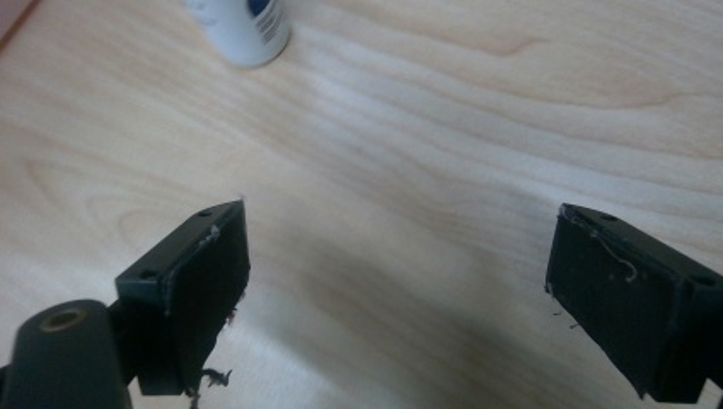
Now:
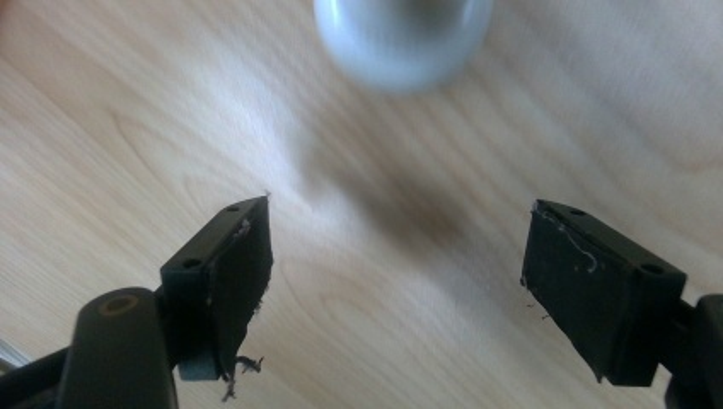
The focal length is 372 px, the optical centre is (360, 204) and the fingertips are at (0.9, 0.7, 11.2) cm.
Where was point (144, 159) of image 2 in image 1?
[50, 194]
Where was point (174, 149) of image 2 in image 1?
[83, 178]
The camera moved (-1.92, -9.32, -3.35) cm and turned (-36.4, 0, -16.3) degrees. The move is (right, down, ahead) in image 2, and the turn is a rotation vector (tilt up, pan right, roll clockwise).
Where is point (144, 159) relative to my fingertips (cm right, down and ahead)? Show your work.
Same point in image 1: (50, 194)
Lens distortion: small
Corrected for the turn = (50, 194) rotated by (36.4, 0, 16.3) degrees = (-6, -223)
Parallax in y = -223 - 159 = -382 px
Pixels from centre = -223 - 204 = -427 px
Depth = (focal length · move down - pixels from centre · move ahead) / parallax = (372 · (-9.32) - (-427) · (-3.35)) / (-382) = (-3467.04 - 1430.45) / (-382) = -4897.49 / (-382) = 12.8 cm
Right of the camera = (x - centre x) · depth / focal length = (144 - 360) · 12.8 / 372 = -7.4 cm
Down from the camera = (y - centre y) · depth / focal length = (159 - 204) · 12.8 / 372 = -1.5 cm
Offset = (right, down, depth) - fingertips = (-7.4, -1.5, 12.8) - (0.9, 0.7, 11.2) = (-8.3, -2.2, 1.6) cm
If I closed now, would that point be between the fingertips? no
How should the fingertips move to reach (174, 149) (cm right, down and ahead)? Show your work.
Same point in image 1: (83, 178)
Lens distortion: small
Corrected for the turn = (83, 178) rotated by (36.4, 0, 16.3) degrees = (36, -239)
Parallax in y = -239 - 149 = -388 px
Pixels from centre = -239 - 204 = -443 px
Depth = (focal length · move down - pixels from centre · move ahead) / parallax = (372 · (-9.32) - (-443) · (-3.35)) / (-388) = (-3467.04 - 1484.05) / (-388) = -4951.09 / (-388) = 12.8 cm
Right of the camera = (x - centre x) · depth / focal length = (174 - 360) · 12.8 / 372 = -6.4 cm
Down from the camera = (y - centre y) · depth / focal length = (149 - 204) · 12.8 / 372 = -1.9 cm
Offset = (right, down, depth) - fingertips = (-6.4, -1.9, 12.8) - (0.9, 0.7, 11.2) = (-7.3, -2.6, 1.6) cm
If I closed now, would that point be between the fingertips? no
